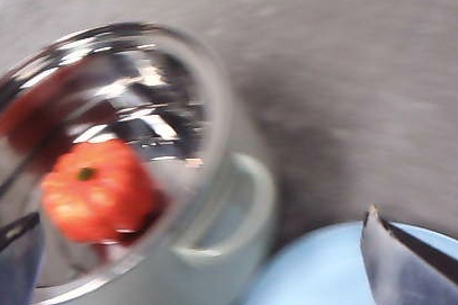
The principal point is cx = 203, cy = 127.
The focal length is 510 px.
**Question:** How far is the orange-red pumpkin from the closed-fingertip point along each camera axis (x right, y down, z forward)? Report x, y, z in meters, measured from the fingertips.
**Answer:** (-0.073, 0.017, 0.222)

